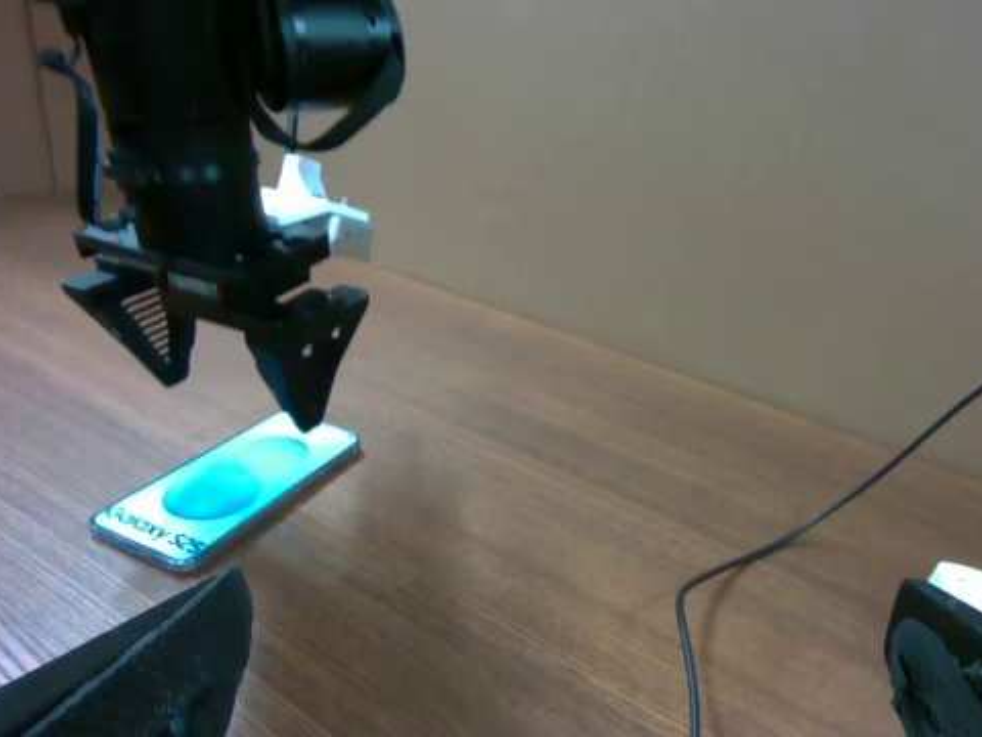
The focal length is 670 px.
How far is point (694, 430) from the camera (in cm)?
54.8
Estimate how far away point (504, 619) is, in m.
0.336
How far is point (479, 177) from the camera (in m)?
0.696
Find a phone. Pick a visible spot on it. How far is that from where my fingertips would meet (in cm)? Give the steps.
Where the fingertips would meet: pixel (569, 610), depth ≈ 9.5 cm
Phone: pixel (193, 510), depth ≈ 35.7 cm
Ahead = object depth - fingertip depth = 35.7 - 9.5 = 26.2 cm
Right of the fingertips ≈ -20.4 cm
Down from the fingertips ≈ 4.3 cm
Distance = √(ahead² + right² + down²) = √(26.2² + (-20.4)² + 4.3²) = 33.5 cm
